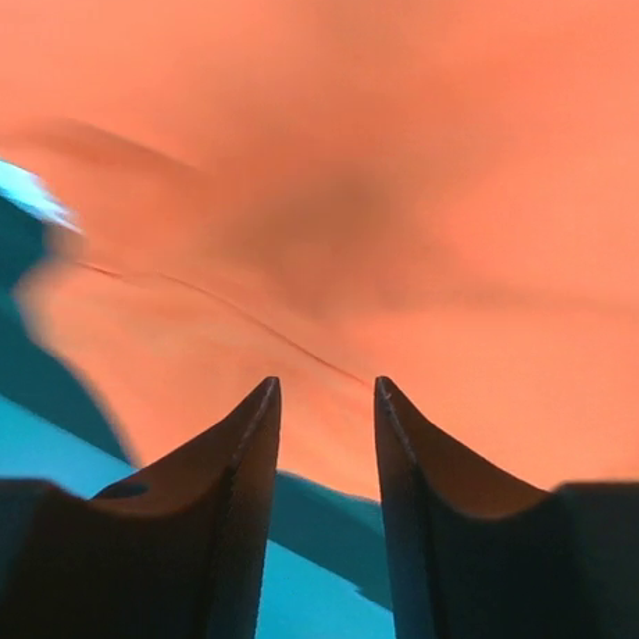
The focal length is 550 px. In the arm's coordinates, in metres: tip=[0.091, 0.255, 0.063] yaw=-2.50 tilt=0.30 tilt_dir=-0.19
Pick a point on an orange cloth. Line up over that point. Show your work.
Orange cloth: pixel (486, 193)
Where the gripper would land: (357, 286)
Offset right in the image ≈ 0.037 m
Offset up in the image ≈ 0.038 m
Image right, in the arm's axes = (cos(yaw), sin(yaw)) = (cos(-2.50), sin(-2.50)) = (-0.801, -0.598)
Image up, in the arm's axes = (-sin(yaw), cos(yaw)) = (0.598, -0.801)
Move = offset right × image right + offset up × image up = 0.037 × (-0.801, -0.598) + 0.038 × (0.598, -0.801) = (-0.007, -0.053) m
Goal = tip + move = (0.091, 0.255) + (-0.007, -0.053) = (0.084, 0.202) m
Distance to move = √((-0.007)² + (-0.053)²) = 0.053 m
Lined up before moving (within 0.02 m)? 0.053 ≥ 0.02, so no
